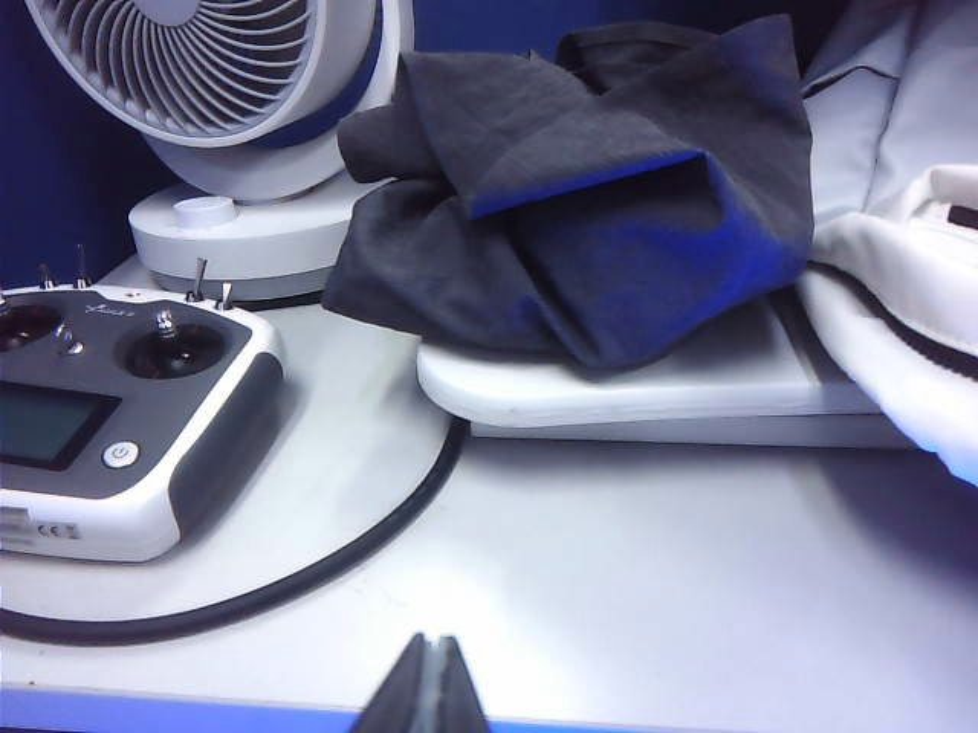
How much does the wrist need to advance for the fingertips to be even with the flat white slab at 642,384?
194 millimeters

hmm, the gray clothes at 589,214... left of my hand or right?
Right

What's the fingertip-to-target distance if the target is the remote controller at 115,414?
262 millimeters

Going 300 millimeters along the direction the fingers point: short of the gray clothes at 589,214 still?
No

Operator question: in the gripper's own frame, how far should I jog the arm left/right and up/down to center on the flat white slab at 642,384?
Right by 68 millimeters, then down by 71 millimeters

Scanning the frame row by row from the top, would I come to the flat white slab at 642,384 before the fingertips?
Yes

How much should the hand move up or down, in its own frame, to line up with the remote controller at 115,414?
Down by 85 millimeters

